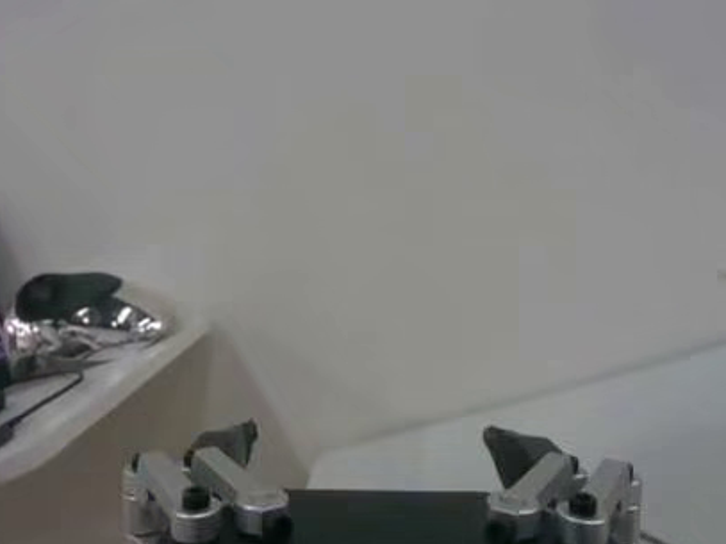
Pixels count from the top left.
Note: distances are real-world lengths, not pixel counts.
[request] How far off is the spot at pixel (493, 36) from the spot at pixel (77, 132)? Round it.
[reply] 0.49 m.
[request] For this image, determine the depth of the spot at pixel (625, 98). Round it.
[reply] 0.62 m.
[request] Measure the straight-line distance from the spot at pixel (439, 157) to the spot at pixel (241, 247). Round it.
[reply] 0.25 m.
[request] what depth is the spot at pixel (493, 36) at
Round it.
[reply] 0.62 m.
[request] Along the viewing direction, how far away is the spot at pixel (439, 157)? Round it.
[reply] 0.65 m.
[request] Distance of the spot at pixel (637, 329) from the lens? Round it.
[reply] 0.66 m.
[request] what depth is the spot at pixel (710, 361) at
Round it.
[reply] 0.62 m.
